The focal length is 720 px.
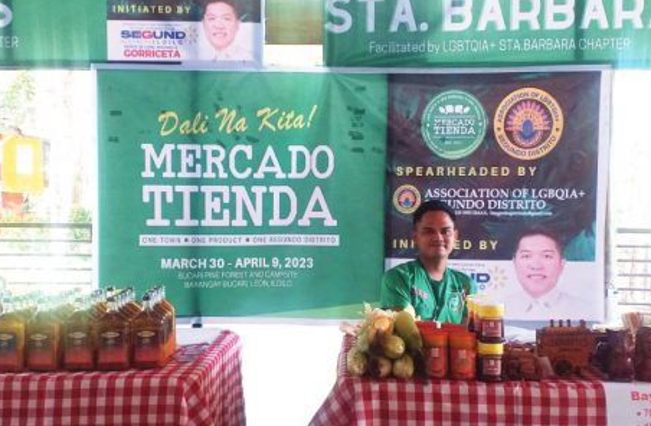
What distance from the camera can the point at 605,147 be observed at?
440 cm

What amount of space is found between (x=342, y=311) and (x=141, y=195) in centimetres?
143

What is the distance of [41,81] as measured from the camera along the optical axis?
4.69 metres

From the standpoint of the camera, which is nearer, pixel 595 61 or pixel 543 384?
pixel 543 384

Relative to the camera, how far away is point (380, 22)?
14.4 feet

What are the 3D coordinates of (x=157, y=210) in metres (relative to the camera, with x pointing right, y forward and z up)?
(-1.04, 4.47, 0.01)

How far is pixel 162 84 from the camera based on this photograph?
4464 millimetres

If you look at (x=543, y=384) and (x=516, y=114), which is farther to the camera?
(x=516, y=114)

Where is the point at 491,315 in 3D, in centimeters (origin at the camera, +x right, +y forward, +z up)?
(55, 238, -34)

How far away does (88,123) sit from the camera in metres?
4.46

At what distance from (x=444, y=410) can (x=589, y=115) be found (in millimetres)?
2737

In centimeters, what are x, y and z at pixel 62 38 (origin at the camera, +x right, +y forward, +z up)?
(-160, 444, 106)

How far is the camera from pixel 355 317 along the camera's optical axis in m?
4.47

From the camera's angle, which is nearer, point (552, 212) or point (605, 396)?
point (605, 396)

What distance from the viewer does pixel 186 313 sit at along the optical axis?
446cm

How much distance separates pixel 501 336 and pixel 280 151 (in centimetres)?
241

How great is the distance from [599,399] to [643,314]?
0.61 meters

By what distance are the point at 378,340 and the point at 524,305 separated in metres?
2.29

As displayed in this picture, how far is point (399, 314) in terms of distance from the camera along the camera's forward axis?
2.47 m

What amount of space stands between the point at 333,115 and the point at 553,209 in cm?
146

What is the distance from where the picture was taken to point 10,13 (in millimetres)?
4416
